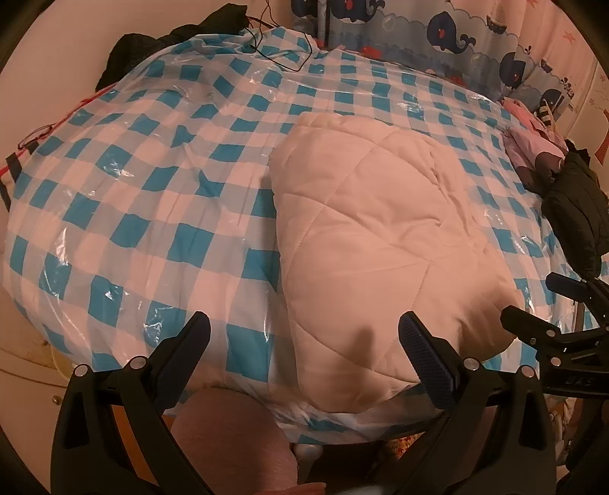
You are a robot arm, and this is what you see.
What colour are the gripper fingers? The gripper fingers are black.
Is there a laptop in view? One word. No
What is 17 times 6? It's 102
How far from the camera would you say the white quilt @ (381, 243) is? Report lengths in cm. Digits only. 17.6
How far does the bed @ (126, 198) lie from the point of view of this shot? Report lengths in cm. Digits only. 30.0
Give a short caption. Pale quilt on a checked plastic cover
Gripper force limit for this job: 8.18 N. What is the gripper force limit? The gripper force limit is 8.18 N.
how far is the white quilt @ (381, 243) from the bed @ (126, 198) in real life
Report lengths in cm. Digits only. 38.2
